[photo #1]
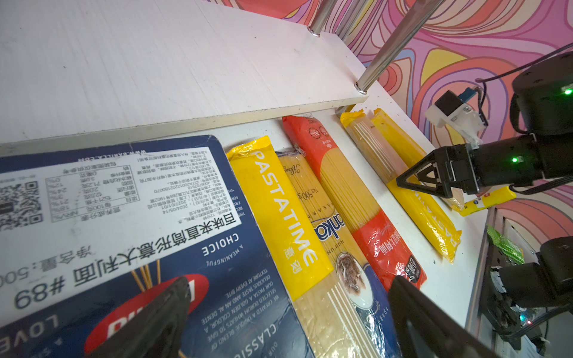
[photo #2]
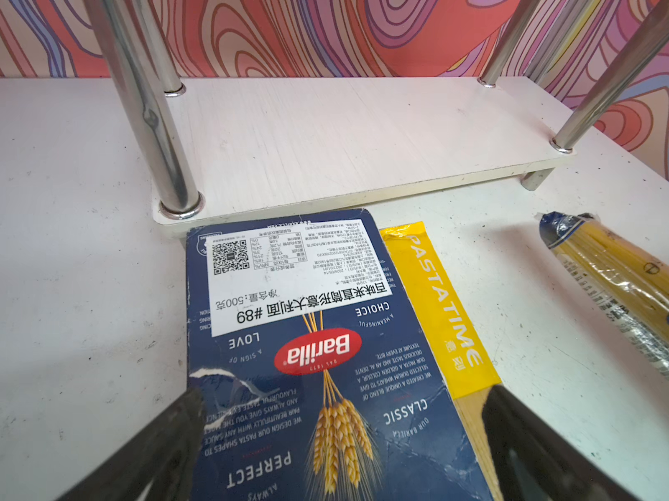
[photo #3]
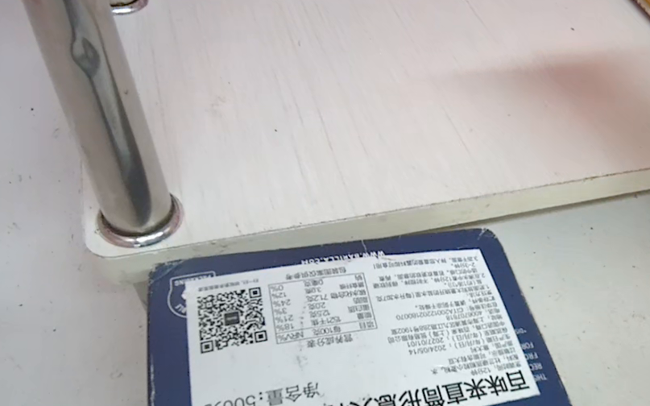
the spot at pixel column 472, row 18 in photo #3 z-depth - 37cm
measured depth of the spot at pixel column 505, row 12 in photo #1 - 49cm
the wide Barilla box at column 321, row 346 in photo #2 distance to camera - 16cm
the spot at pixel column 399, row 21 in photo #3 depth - 36cm
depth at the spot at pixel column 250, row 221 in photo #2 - 20cm
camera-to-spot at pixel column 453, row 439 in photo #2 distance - 15cm
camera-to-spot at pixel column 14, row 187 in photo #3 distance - 34cm
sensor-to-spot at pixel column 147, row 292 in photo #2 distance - 24cm
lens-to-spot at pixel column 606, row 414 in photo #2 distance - 24cm
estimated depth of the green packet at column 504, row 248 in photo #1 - 47cm
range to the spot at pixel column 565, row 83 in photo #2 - 65cm
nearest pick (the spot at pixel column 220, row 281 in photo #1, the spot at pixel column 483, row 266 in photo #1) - the spot at pixel column 220, row 281 in photo #1
